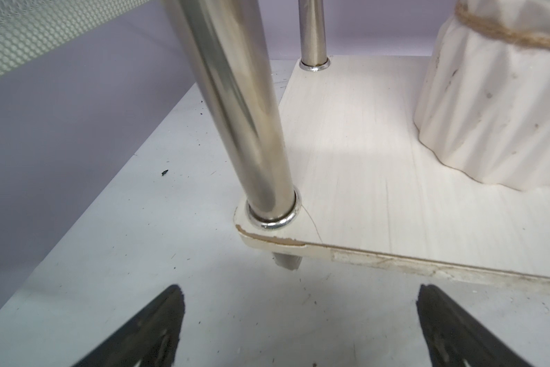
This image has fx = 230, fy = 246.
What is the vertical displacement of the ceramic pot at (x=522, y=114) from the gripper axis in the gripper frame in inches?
Jog 2.4 inches up.
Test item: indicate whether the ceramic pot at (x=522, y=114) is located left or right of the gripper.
Right, no doubt.
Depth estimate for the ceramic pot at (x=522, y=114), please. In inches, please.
I'd estimate 4.0 inches.
